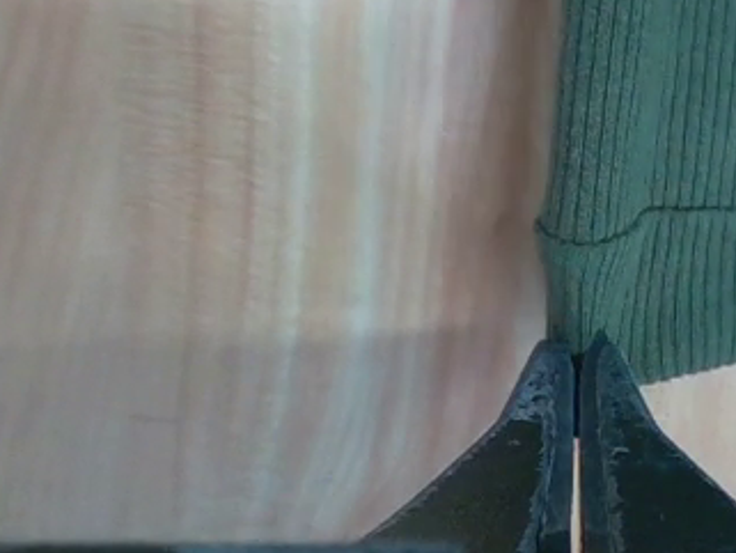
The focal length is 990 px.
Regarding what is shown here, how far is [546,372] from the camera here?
0.13 metres

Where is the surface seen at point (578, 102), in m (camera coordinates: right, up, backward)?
(0.030, 0.025, -0.140)

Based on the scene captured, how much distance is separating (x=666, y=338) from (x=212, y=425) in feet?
0.24

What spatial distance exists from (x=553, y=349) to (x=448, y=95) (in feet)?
0.13

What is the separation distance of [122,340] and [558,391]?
0.07m

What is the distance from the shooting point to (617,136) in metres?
0.14

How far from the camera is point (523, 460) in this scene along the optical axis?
9.7 centimetres

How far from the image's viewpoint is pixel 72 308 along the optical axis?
0.16 metres

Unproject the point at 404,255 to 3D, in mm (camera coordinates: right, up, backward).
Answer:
(6, 3, -157)

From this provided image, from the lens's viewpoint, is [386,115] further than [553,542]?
Yes

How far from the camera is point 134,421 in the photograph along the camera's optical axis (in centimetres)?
16.6

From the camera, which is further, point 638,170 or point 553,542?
point 638,170

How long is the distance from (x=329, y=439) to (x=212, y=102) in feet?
0.19

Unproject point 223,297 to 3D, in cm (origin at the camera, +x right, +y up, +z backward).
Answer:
(-2.1, -0.3, -15.9)

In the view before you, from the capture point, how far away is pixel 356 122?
149mm

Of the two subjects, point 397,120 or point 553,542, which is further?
point 397,120

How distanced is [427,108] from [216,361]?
0.05m

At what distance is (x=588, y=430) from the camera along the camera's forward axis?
0.11 metres

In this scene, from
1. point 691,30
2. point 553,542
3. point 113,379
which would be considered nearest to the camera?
point 553,542

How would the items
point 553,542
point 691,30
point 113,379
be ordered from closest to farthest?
point 553,542
point 691,30
point 113,379

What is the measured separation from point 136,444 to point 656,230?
0.09 metres

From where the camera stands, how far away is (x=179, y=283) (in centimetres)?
15.8

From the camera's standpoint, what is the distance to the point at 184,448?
0.551 feet
